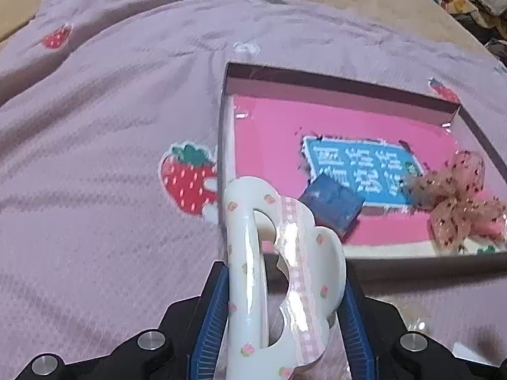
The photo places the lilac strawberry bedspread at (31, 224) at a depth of 215 millimetres.
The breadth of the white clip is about 36 millimetres.
